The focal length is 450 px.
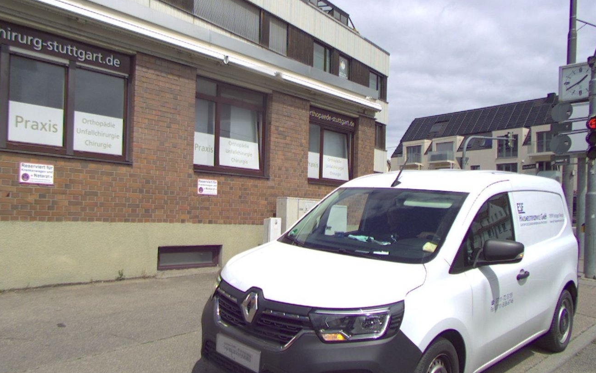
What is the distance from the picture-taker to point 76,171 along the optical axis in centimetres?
670

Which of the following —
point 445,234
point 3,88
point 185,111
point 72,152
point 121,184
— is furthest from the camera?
point 185,111

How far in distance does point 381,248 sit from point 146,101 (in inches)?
220

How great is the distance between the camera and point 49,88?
6.57 metres

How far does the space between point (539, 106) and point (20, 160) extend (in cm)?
5376

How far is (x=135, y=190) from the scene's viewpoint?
7412 millimetres

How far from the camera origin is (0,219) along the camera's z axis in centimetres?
586

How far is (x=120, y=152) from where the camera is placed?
7.40m

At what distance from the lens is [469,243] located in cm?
377

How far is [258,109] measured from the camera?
33.6 ft

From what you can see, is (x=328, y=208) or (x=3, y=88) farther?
(x=3, y=88)

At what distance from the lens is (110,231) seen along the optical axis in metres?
7.05

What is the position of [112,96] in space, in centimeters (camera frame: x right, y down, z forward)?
(-314, -147, 743)

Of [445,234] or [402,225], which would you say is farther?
[402,225]

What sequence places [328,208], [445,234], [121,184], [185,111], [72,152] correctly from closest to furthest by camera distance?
[445,234] → [328,208] → [72,152] → [121,184] → [185,111]

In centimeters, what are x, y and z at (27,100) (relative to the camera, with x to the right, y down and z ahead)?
(-397, -122, 629)

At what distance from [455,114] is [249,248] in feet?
190

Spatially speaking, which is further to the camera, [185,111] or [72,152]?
[185,111]

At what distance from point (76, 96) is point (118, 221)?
202cm

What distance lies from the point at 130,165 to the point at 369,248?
203 inches

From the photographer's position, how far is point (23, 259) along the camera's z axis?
6.08 m

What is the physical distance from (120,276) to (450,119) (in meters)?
55.8

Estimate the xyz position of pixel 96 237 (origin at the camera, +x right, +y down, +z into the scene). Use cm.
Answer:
(-321, 78, 689)
